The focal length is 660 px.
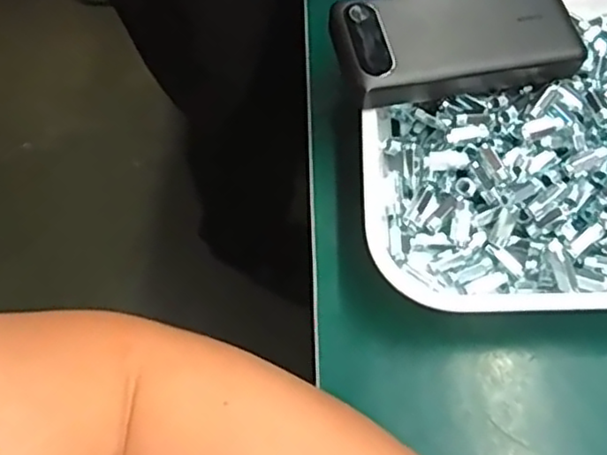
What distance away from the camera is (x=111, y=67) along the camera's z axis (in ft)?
4.607

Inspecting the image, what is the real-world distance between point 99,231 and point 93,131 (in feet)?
0.690

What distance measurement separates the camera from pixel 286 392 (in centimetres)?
31.2

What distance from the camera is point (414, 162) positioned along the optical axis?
40.7 cm

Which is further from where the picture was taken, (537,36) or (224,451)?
(537,36)

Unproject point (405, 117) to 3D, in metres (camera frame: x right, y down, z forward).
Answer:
(0.070, -0.075, 0.441)

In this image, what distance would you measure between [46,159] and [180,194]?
0.313m

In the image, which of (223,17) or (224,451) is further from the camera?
(223,17)

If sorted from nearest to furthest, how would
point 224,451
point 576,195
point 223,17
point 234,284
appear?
1. point 224,451
2. point 576,195
3. point 223,17
4. point 234,284

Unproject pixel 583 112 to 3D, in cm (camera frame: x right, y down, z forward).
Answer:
(18.3, -7.5, 41.0)

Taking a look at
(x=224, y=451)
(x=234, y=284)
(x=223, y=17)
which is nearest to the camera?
(x=224, y=451)

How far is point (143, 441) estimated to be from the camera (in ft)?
1.017

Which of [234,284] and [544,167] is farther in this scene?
[234,284]

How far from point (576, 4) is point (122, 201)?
1042 mm

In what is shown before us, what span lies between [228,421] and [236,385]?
1.6 centimetres

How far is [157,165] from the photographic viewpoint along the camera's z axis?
132.5 cm

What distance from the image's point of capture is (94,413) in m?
0.295

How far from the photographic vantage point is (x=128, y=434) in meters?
0.310

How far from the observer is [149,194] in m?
1.313

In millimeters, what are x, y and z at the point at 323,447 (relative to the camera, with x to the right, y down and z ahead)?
(11, 98, 304)

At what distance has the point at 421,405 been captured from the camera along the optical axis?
0.377 metres

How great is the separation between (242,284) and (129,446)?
35.58 inches

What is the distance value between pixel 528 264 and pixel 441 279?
0.179ft
